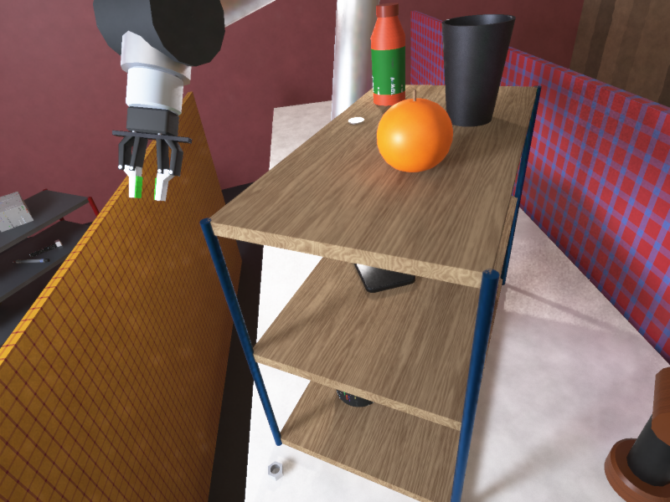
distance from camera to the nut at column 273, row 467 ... 22.2 in
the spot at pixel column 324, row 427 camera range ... 23.4 in
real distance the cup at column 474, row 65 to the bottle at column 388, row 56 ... 5.8 in
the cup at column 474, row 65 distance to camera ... 17.9 in
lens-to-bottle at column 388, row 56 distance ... 22.1 in
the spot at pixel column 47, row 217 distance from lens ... 59.6 in
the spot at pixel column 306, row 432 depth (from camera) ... 23.3 in
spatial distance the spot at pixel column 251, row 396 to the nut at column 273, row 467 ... 46.9 in
